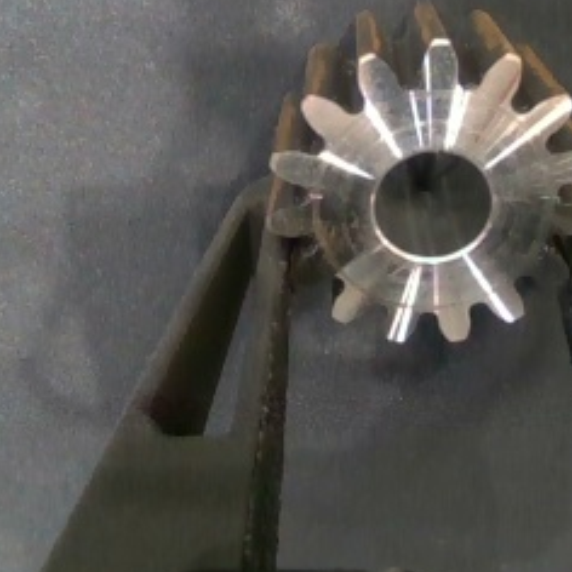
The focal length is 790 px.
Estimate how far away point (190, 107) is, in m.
0.122
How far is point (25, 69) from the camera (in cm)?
11.9
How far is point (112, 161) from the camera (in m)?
0.126
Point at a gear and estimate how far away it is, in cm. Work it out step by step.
Location: (430, 243)
Edges: (309, 124), (543, 247)
Size in pixels = √((543 − 309)² + (247 − 124)²) = 264 px
Actual size ≈ 3.4 cm
Depth = focal length × actual size ÷ size in pixels = 790 × 3.4 ÷ 264 = 10.2 cm
